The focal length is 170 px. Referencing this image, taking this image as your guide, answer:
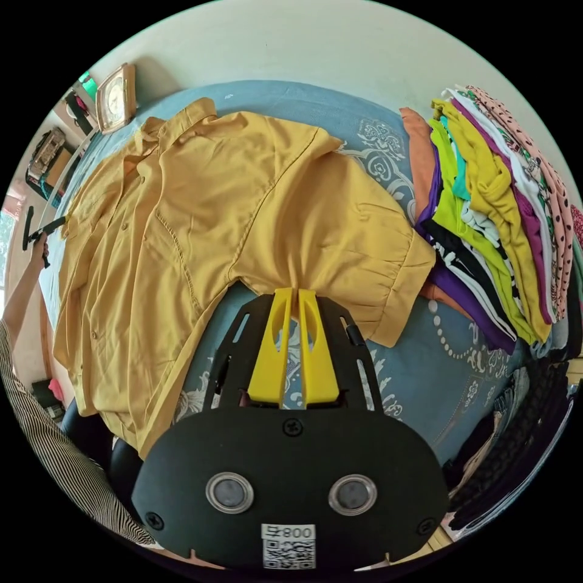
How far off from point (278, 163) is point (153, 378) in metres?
0.361

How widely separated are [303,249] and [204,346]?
174 millimetres

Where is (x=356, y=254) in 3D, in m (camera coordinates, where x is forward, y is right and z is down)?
(0.183, 0.072, -0.048)

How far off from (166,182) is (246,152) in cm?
13.1

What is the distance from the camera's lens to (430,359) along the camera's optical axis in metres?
0.197

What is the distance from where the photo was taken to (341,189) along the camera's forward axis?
0.195 meters

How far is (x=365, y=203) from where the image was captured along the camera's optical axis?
7.02 inches

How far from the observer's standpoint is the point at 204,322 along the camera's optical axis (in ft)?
0.628

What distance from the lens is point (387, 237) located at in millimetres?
168

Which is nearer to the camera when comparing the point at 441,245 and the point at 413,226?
the point at 441,245

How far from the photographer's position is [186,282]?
0.188m

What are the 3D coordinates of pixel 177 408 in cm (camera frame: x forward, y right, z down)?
(19.0, -17.9, 17.1)

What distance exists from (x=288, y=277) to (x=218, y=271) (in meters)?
0.085

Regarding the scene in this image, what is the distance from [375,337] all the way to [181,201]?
0.322 meters

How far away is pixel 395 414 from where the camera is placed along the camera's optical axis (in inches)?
7.52

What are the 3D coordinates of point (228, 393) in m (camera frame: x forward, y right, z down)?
(0.057, -0.026, 0.038)

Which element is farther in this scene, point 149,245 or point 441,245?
point 149,245

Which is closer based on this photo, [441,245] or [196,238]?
[441,245]

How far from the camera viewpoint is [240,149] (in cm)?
20.1

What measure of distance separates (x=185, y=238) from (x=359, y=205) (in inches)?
8.97

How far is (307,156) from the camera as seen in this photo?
183 mm
